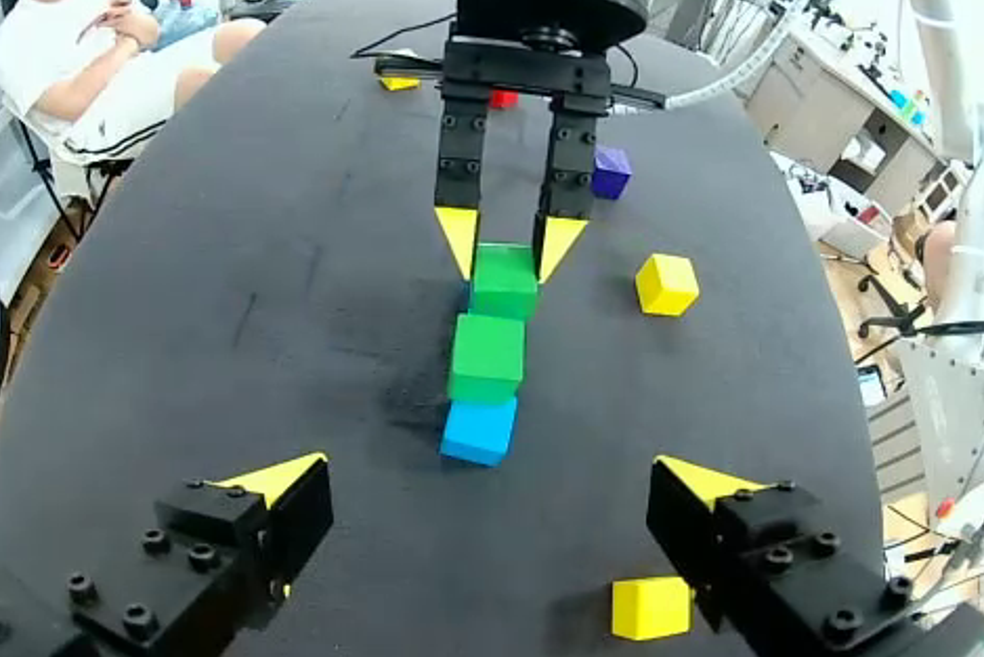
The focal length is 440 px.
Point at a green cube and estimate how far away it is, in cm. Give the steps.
Pixel: (489, 343)
Endpoints: (483, 404), (492, 318)
Apparent size = √((492 − 483)² + (404 − 318)²) = 86 px
Real size ≈ 4.0 cm
Depth = focal length × real size / apparent size = 440 × 4.0 / 86 = 20.5 cm
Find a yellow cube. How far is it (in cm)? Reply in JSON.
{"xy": [666, 282], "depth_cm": 27.2}
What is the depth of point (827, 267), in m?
1.600
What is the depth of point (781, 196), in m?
0.425
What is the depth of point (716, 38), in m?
1.971
